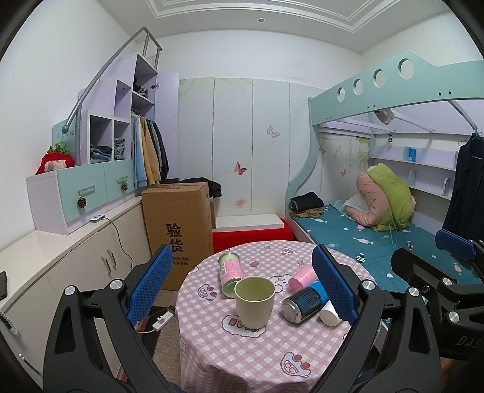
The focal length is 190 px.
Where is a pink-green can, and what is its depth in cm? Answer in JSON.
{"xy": [230, 272], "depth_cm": 43.4}
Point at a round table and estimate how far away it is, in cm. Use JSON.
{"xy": [260, 351], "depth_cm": 26.0}
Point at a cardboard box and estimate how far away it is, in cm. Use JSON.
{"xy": [178, 230], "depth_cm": 119.9}
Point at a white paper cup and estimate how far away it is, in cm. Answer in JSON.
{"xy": [328, 313], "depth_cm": 29.5}
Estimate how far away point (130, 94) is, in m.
1.087
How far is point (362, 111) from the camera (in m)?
0.970
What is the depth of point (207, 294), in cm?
43.5
